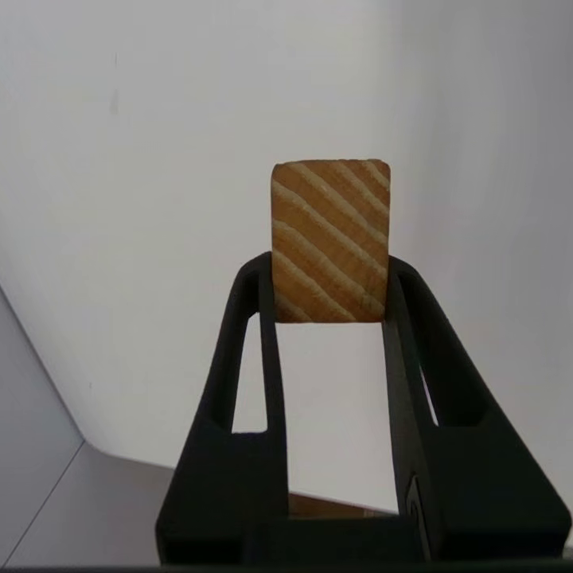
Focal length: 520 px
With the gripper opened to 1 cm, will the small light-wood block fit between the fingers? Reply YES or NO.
NO.
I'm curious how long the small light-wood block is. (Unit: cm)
About 3.5 cm.
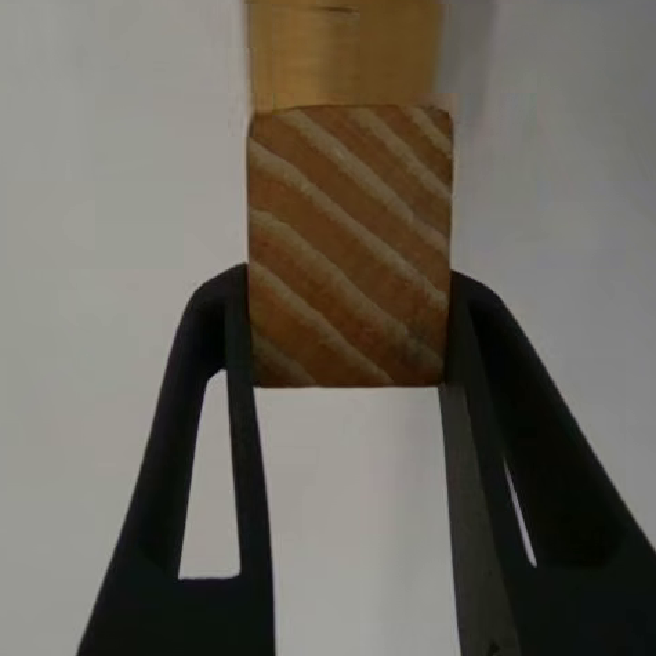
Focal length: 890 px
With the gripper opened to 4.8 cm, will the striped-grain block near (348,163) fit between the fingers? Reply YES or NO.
YES.
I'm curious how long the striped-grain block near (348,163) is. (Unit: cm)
About 3.4 cm.
